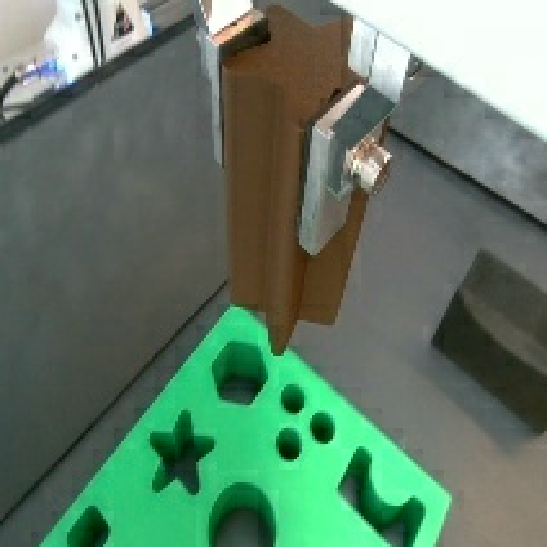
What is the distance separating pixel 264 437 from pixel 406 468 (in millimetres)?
118

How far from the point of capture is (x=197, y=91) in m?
0.456

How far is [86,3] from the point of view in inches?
20.34

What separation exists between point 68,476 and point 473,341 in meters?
0.407

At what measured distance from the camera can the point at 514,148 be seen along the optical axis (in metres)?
0.565

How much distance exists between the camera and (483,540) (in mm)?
363

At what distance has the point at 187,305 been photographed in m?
0.449

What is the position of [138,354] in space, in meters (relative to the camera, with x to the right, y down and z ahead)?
(-0.142, 0.064, 0.415)

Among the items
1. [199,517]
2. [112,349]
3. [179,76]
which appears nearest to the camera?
[199,517]

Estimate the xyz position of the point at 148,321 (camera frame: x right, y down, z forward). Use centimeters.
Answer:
(-13.3, 3.8, 42.2)

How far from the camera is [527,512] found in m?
0.377

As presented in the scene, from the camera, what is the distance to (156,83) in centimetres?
42.8

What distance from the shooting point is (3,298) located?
34.2 cm

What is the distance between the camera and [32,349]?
0.356 m

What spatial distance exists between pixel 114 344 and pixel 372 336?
278 mm

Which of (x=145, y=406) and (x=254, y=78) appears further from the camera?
(x=145, y=406)

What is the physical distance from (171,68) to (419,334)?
355mm

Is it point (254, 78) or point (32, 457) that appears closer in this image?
point (254, 78)

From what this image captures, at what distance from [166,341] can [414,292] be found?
0.293 metres

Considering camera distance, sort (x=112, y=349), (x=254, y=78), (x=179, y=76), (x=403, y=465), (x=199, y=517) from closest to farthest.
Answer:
(x=254, y=78), (x=199, y=517), (x=403, y=465), (x=112, y=349), (x=179, y=76)

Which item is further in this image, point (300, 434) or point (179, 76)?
point (179, 76)

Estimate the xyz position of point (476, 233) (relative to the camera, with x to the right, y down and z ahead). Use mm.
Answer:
(267, -40, 547)

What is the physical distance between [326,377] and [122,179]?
26.3cm
